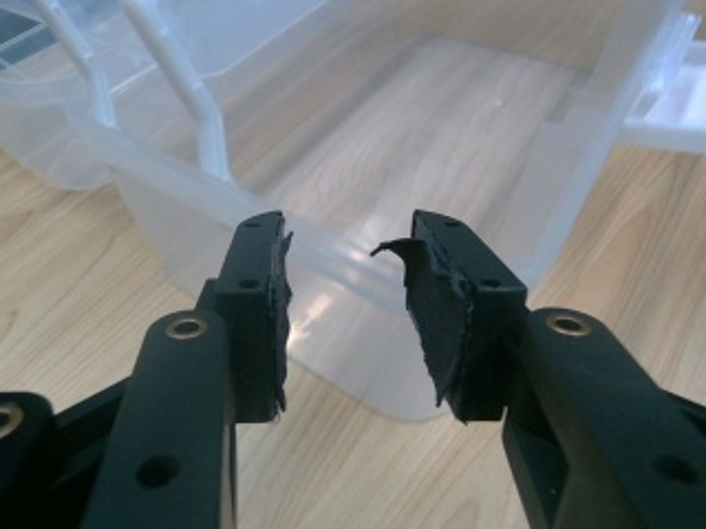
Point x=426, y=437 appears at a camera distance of 20.0 centimetres.
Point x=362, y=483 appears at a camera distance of 18.9 centimetres.
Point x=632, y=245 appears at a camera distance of 26.4 centimetres.
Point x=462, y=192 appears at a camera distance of 28.9 centimetres.
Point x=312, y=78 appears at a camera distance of 36.3 centimetres.
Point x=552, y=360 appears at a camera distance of 6.9 centimetres.
